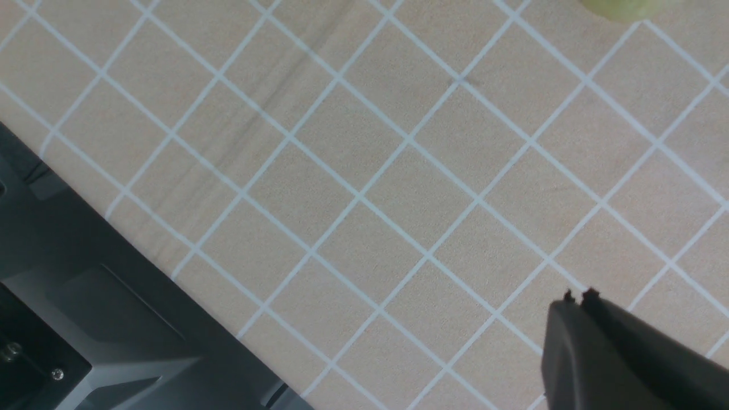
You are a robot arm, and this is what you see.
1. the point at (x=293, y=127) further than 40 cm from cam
no
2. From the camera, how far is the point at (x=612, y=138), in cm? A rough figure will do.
Around 27 cm.
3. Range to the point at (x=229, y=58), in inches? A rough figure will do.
Roughly 11 in from the viewpoint.
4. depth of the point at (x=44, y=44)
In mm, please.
Roughly 280 mm.
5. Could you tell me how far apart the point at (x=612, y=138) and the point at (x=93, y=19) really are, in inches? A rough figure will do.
11 in or so.
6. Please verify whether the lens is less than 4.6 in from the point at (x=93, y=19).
no
